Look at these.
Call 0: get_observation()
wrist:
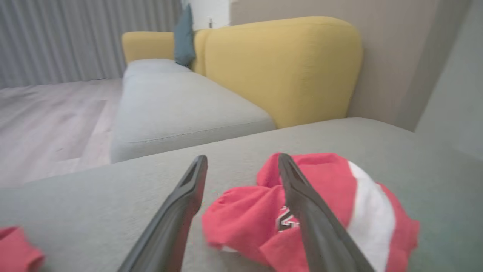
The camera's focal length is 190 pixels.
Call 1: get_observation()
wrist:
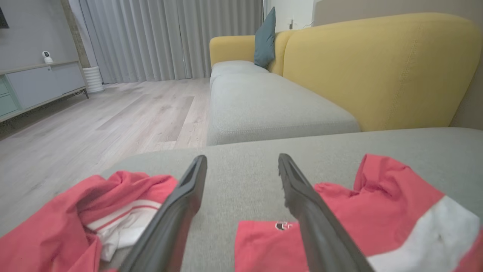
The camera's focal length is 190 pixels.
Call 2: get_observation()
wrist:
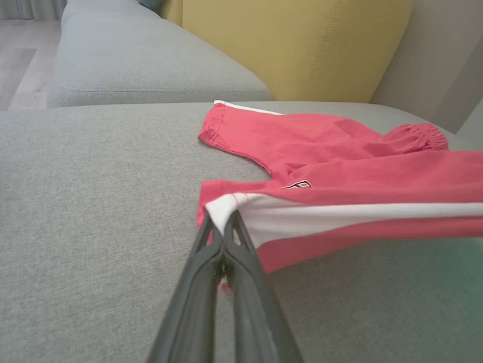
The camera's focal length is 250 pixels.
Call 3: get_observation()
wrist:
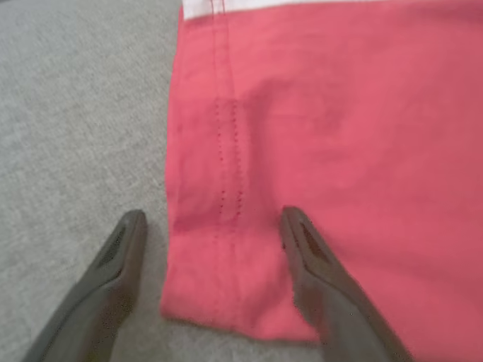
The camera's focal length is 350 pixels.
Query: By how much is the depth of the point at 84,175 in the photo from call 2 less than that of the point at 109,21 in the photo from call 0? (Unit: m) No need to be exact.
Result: 2.5 m
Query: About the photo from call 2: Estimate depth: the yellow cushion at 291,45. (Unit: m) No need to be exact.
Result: 0.7 m
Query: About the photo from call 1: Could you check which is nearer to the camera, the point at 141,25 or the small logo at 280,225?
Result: the small logo at 280,225
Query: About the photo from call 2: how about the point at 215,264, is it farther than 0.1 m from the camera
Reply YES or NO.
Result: NO
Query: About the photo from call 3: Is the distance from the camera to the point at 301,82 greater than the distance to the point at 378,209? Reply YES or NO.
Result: YES
